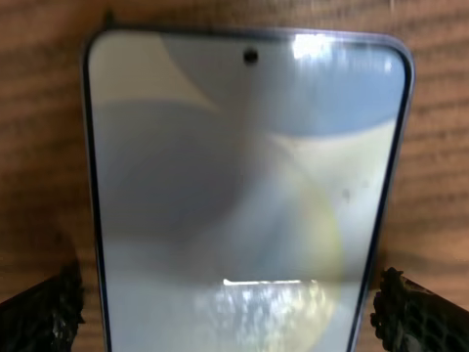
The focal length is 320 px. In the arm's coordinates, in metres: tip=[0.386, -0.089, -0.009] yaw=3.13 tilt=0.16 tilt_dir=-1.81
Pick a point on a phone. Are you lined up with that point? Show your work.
Phone: at (245, 120)
Spot straight below the gripper: (229, 288)
Offset right in the picture ≈ 0.003 m
Offset up in the picture ≈ 0.050 m
Picture right, in the arm's axes = (cos(yaw), sin(yaw)) = (cos(3.13), sin(3.13)) = (-1.000, 0.012)
Picture up, in the arm's axes = (-sin(yaw), cos(yaw)) = (-0.012, -1.000)
Move = offset right × picture right + offset up × picture up = 0.003 × (-1.000, 0.012) + 0.050 × (-0.012, -1.000) = (-0.004, -0.050) m
New position = tip + move = (0.386, -0.089) + (-0.004, -0.050) = (0.382, -0.139) m
Distance to move = √((-0.004)² + (-0.050)²) = 0.050 m
Lined up (within 0.02 m)? 0.050 ≥ 0.02, so no
